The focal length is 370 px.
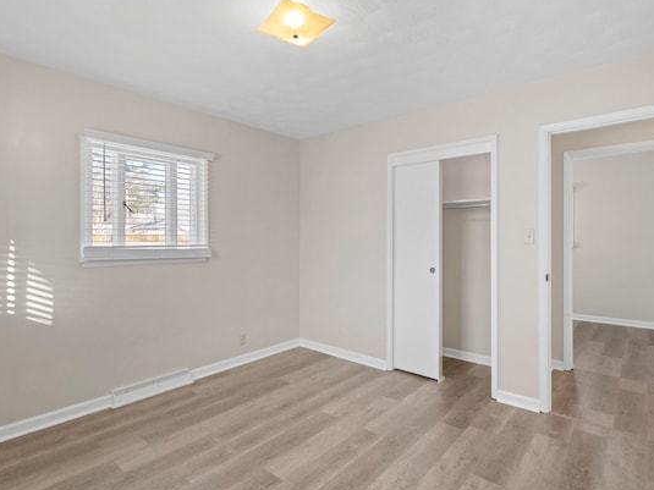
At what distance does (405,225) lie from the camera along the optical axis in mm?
3649

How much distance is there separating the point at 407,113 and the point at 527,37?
1.40 metres

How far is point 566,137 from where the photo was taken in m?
3.56

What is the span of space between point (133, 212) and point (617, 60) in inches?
147

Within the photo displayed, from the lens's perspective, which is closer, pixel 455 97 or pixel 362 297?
pixel 455 97

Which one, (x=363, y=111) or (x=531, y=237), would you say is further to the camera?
(x=363, y=111)

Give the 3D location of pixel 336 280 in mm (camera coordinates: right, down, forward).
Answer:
(110, 395, 4170)

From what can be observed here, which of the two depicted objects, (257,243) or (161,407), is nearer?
(161,407)

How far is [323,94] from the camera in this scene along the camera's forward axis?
3.13 metres

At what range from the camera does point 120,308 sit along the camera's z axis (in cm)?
300

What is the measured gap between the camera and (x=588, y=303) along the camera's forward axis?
569 centimetres

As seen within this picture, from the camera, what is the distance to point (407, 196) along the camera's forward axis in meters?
3.61

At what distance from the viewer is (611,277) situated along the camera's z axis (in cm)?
547

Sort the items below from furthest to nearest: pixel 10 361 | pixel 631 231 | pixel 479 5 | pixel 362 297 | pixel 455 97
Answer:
pixel 631 231, pixel 362 297, pixel 455 97, pixel 10 361, pixel 479 5

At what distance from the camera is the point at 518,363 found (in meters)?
2.91

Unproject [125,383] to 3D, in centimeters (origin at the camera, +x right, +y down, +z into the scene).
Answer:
(-163, 111, 302)

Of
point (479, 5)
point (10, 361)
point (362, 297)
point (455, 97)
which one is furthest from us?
point (362, 297)

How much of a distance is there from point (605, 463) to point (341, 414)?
64.0 inches

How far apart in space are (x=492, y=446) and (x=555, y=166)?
8.84 feet

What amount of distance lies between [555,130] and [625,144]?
1.16 m

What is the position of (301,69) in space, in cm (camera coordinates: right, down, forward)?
(-18, -126, 267)

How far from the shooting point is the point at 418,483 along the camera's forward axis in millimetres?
2005

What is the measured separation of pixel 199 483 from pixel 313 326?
7.98 feet
